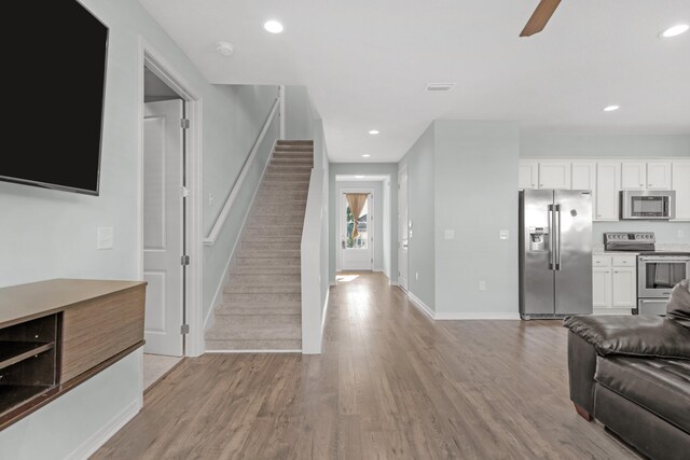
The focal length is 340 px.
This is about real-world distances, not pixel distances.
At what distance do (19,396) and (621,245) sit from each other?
6093mm

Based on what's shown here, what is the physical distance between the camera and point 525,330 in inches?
155

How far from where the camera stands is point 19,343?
1115 mm

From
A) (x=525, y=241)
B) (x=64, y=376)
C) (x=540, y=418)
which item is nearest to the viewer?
(x=64, y=376)

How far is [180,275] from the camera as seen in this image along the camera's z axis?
2984mm

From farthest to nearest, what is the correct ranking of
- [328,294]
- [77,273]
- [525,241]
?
[328,294], [525,241], [77,273]

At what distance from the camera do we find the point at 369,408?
2162mm

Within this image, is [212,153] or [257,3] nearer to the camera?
[257,3]

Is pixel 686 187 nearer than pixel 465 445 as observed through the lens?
No

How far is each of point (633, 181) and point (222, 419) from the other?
591cm

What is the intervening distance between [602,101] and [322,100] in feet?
10.2

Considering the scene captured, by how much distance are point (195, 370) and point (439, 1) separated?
319 cm

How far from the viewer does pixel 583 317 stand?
209 cm

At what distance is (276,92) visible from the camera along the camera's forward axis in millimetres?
6316

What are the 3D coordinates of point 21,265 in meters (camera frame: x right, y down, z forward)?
(-1.34, 0.15, 1.42)

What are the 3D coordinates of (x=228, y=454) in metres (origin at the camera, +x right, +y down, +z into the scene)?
(-0.59, 1.13, 1.73)

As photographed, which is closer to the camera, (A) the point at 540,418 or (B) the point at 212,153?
(A) the point at 540,418

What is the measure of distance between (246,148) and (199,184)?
1570 mm

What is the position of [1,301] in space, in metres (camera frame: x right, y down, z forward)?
(-1.12, 0.23, 1.12)

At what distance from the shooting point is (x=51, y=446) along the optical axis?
154 cm

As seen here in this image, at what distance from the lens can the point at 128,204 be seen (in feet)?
6.81

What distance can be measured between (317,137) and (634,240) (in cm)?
456

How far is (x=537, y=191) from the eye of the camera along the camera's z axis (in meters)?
4.41
